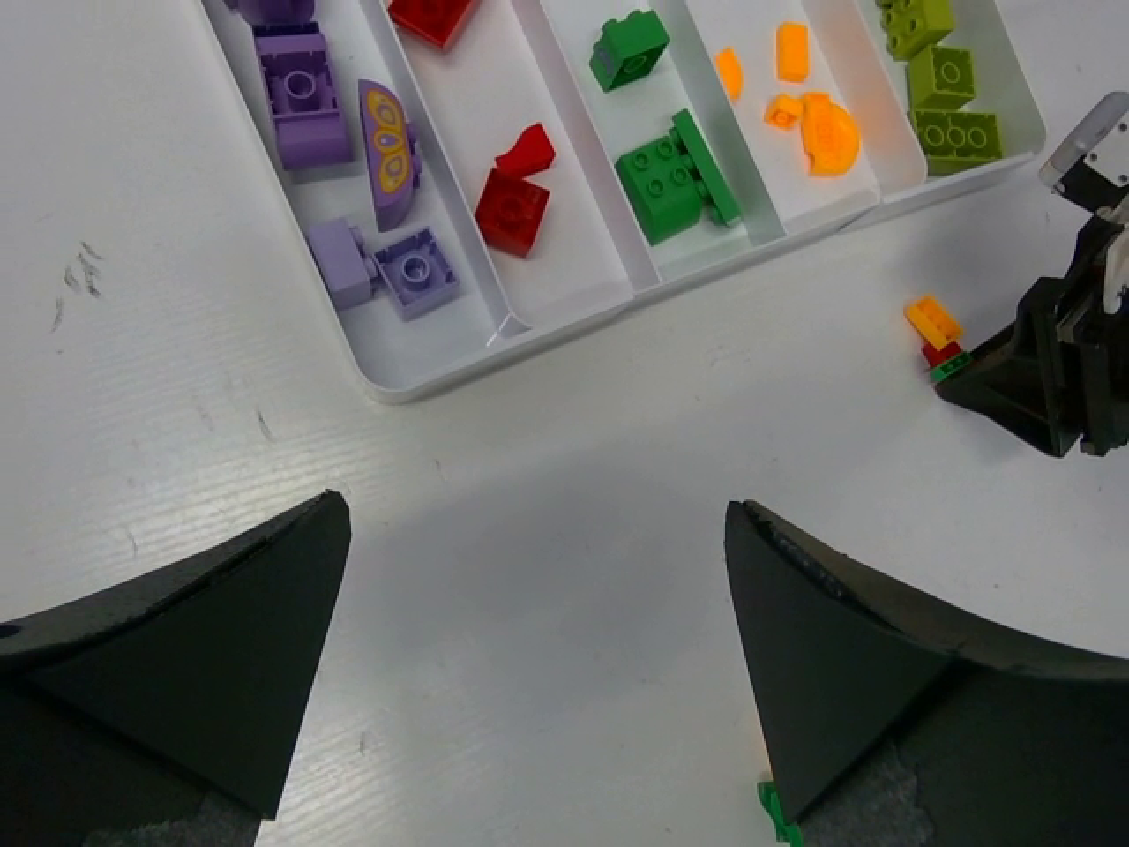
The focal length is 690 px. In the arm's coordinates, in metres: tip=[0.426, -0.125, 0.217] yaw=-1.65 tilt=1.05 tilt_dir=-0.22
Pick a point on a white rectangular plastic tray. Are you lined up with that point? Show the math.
White rectangular plastic tray: pixel (463, 124)
Where the gripper would land if it went straight down: (457, 523)
Error right in the image ~ -0.004 m
Error up in the image ~ 0.208 m
Image right, in the arm's axes = (cos(yaw), sin(yaw)) = (cos(-1.65), sin(-1.65)) = (-0.079, -0.997)
Image up, in the arm's axes = (-sin(yaw), cos(yaw)) = (0.997, -0.079)
Move = error right * image right + error up * image up = -0.004 * (-0.079, -0.997) + 0.208 * (0.997, -0.079) = (0.208, -0.012) m
Target = tip + move = (0.426, -0.125) + (0.208, -0.012) = (0.634, -0.137) m
Length of the move = sqrt(0.208**2 + (-0.012)**2) = 0.208 m
Lined up (within 0.02 m)? 0.208 >= 0.02, so no
